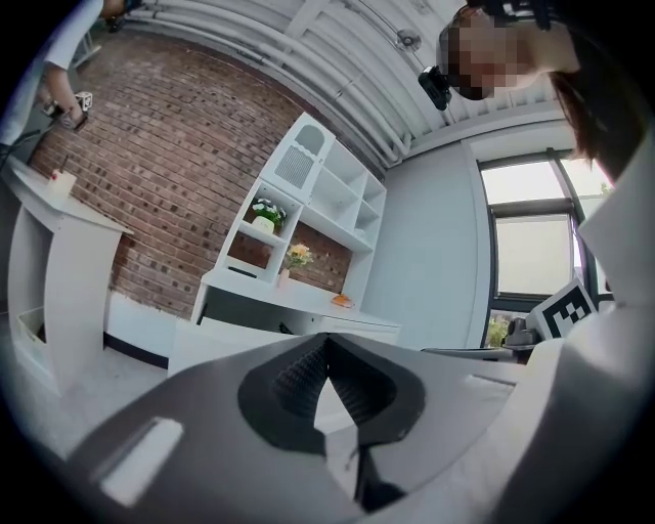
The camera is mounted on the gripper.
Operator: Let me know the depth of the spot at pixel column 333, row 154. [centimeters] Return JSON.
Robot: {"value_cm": 114.7}
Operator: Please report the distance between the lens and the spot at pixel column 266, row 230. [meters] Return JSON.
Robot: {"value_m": 0.756}
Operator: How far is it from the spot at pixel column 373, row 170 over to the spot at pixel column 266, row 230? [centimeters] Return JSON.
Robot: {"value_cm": 176.5}
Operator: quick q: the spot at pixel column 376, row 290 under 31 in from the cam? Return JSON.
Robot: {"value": false}
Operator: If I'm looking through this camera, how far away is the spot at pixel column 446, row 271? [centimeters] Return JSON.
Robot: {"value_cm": 104.8}
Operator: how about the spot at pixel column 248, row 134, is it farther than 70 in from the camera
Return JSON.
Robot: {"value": false}
